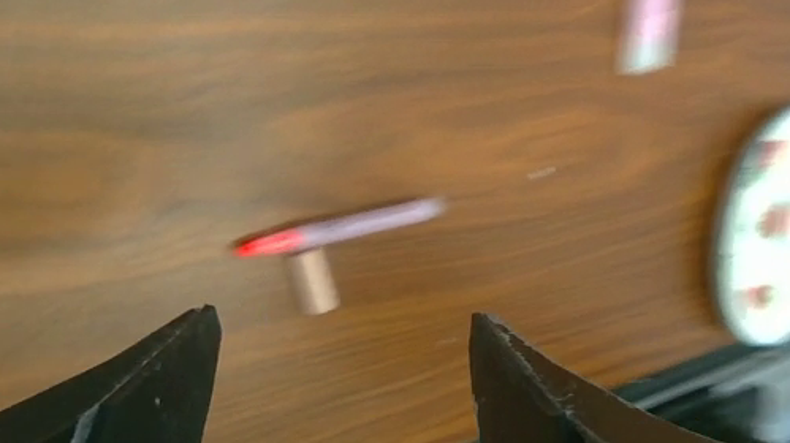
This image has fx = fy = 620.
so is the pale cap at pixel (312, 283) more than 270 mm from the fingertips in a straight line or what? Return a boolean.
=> False
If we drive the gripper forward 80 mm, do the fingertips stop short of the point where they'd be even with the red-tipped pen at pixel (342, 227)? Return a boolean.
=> True
